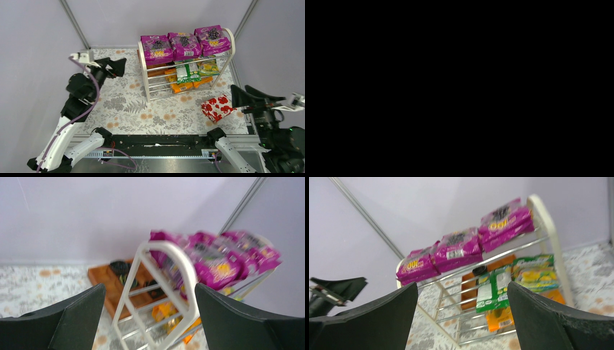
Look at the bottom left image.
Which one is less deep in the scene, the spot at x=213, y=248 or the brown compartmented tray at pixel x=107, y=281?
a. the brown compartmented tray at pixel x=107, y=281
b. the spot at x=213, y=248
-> b
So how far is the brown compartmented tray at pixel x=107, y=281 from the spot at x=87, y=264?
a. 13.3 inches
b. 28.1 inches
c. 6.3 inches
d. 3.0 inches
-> c
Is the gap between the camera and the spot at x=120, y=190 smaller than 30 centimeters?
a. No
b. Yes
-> a
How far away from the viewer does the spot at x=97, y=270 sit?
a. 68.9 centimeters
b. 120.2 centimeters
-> a
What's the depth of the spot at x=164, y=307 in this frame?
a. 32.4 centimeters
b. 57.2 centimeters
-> b
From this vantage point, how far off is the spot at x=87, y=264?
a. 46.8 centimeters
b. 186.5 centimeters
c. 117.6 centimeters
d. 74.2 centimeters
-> d
